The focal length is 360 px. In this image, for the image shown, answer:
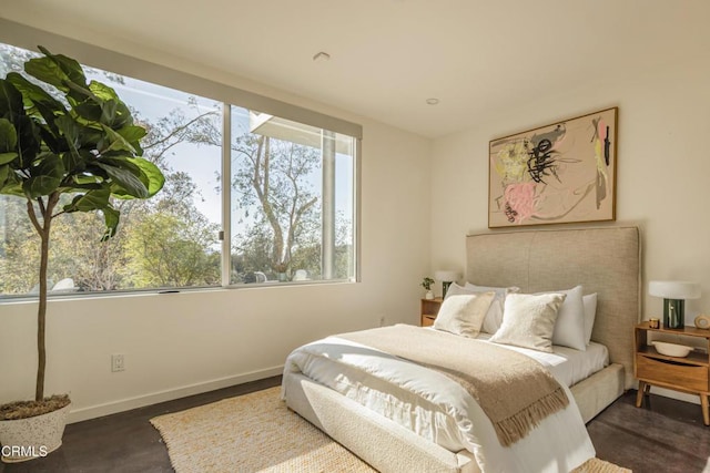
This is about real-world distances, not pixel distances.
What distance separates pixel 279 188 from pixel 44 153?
6.01 ft

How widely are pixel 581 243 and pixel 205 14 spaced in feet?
11.3

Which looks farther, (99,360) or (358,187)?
(358,187)

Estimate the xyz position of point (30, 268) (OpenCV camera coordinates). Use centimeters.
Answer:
(-216, 21, 237)

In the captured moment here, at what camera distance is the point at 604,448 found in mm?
2127

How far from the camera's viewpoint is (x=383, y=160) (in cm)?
428

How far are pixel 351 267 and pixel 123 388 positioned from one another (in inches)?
91.9

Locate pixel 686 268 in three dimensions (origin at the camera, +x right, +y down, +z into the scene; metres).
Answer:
(2.53, 0.25, 2.73)

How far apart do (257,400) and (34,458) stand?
1.30 meters

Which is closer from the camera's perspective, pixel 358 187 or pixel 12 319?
pixel 12 319

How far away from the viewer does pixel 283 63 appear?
2.93 meters

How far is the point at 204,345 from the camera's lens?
2.97m

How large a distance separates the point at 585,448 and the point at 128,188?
2.93m

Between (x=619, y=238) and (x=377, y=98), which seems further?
(x=377, y=98)

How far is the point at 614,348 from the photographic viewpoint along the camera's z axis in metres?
2.90

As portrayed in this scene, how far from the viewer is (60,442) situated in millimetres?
1984

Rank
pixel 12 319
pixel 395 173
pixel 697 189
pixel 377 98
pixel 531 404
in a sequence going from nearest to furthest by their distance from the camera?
pixel 531 404
pixel 12 319
pixel 697 189
pixel 377 98
pixel 395 173

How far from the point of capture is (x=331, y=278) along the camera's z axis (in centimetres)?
393

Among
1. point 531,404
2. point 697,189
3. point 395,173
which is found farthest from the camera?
point 395,173

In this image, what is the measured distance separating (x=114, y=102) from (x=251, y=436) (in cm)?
220

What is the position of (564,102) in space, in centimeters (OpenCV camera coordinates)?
(201, -129, 342)

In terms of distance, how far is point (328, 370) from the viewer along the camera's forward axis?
2.34 meters

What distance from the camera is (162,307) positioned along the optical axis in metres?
2.77
